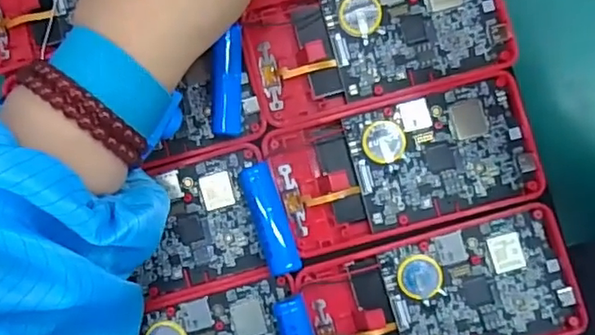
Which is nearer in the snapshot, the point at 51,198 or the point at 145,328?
the point at 51,198

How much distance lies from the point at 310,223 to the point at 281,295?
0.120 feet

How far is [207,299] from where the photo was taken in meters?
0.276

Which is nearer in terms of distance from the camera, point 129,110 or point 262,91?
point 129,110

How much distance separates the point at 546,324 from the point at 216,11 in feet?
0.673

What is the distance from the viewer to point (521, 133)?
0.923 ft

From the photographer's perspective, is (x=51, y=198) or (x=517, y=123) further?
(x=517, y=123)

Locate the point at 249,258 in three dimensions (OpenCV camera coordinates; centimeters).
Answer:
(-2.3, 4.4, 28.1)

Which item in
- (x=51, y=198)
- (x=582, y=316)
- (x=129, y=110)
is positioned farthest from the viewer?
(x=582, y=316)

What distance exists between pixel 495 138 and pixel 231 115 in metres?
0.126

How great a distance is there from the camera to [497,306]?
27.8 cm

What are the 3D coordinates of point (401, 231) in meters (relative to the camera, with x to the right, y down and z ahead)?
(0.049, 0.030, 0.278)

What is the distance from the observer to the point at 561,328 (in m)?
0.277

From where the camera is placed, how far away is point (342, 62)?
0.282 m

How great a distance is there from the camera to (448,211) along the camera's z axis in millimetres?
279

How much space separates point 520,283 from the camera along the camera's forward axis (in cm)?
27.9

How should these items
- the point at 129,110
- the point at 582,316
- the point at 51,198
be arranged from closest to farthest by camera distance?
the point at 51,198
the point at 129,110
the point at 582,316

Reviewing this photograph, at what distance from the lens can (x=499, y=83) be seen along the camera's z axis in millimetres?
282

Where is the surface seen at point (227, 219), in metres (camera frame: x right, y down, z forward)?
(-0.034, 0.025, 0.280)

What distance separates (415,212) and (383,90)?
60mm

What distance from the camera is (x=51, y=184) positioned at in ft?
0.594

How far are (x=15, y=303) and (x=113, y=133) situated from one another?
0.068m
